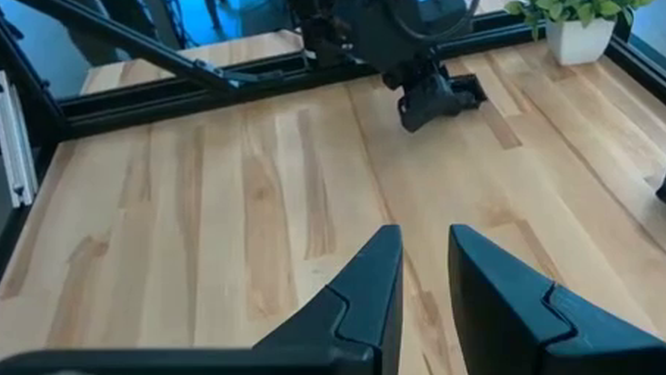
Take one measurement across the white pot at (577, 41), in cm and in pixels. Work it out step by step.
True size ≈ 7.3 cm
Opposite edges: (549, 43), (609, 41)
Size in the image = √((609 − 549)² + (43 − 41)²) = 60 px
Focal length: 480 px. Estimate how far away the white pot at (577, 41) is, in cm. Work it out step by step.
Distance from the camera = focal length × true size / size in the image = 480 × 7.3 / 60 = 58.4 cm
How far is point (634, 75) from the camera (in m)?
0.598
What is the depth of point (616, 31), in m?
0.659
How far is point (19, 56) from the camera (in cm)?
53.7
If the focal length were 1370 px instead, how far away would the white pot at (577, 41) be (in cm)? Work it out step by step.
Distance from the camera = focal length × true size / size in the image = 1370 × 7.3 / 60 = 166.7 cm
